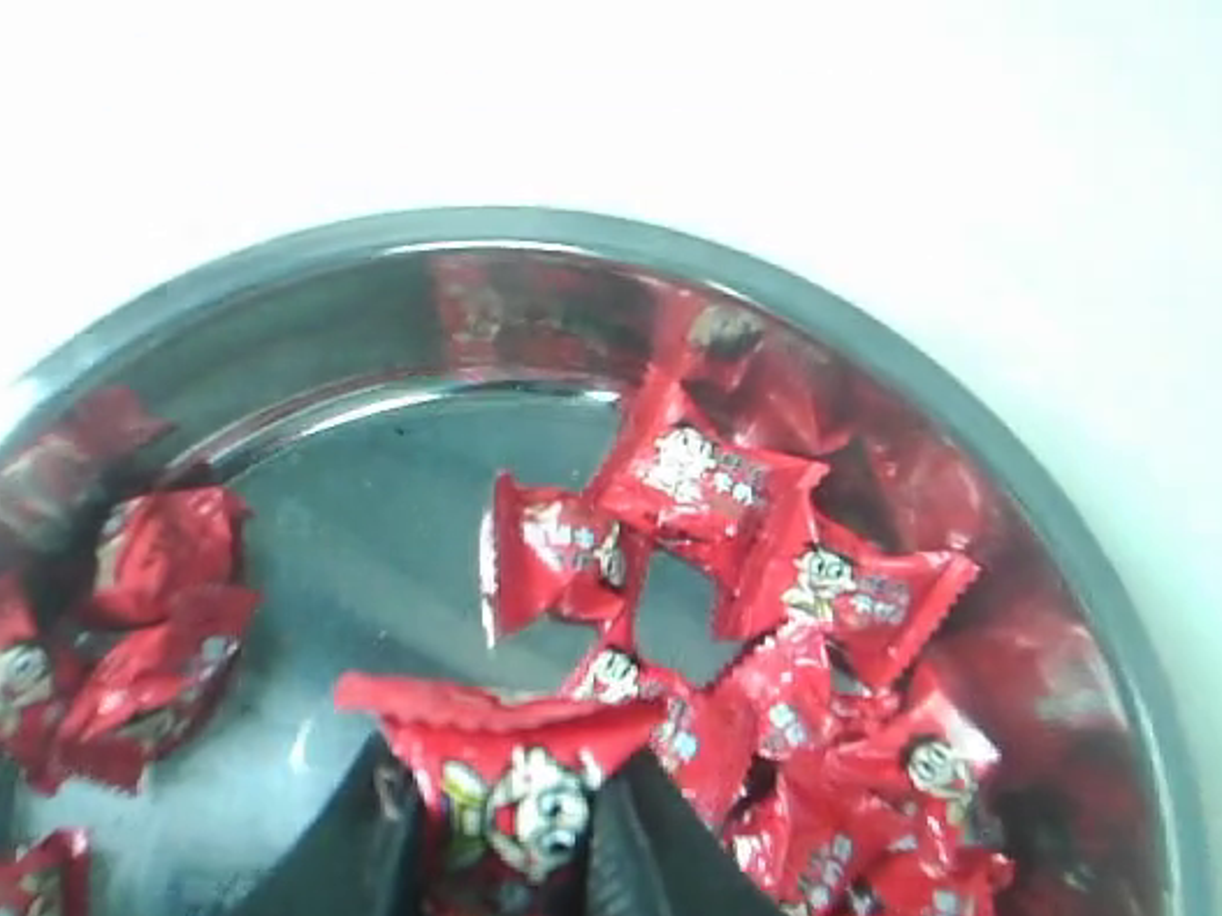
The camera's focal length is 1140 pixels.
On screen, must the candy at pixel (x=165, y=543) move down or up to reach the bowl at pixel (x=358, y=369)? up
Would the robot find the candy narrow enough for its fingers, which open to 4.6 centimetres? yes
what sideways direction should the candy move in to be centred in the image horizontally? right
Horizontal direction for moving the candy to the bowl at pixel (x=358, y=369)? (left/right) right
